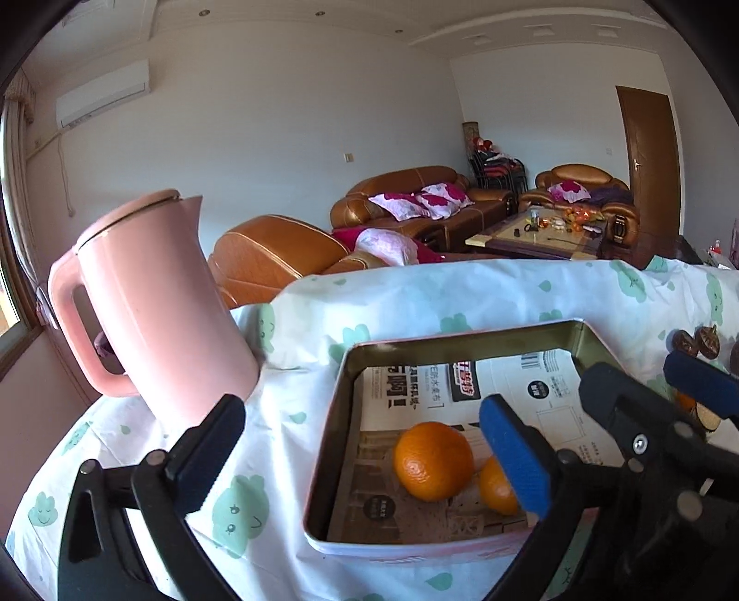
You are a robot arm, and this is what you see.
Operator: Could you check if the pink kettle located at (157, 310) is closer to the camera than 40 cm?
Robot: Yes
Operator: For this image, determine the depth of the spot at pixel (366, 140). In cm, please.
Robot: Roughly 259.1 cm
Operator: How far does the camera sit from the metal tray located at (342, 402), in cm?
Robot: Roughly 18.6 cm
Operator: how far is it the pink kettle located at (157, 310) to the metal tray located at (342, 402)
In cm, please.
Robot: Roughly 17.1 cm
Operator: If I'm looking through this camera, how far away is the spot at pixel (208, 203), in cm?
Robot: Roughly 184.5 cm
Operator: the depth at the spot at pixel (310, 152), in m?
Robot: Roughly 2.265 m
